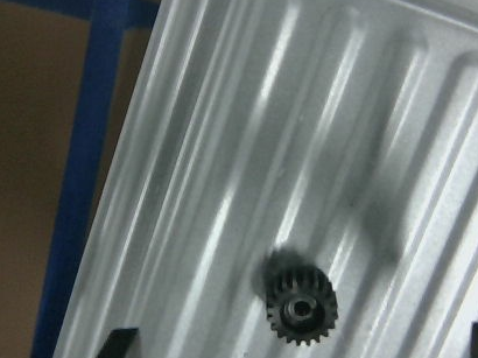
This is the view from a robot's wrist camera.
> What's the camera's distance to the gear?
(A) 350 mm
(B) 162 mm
B
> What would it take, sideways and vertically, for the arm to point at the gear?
left by 0 mm; up by 12 mm
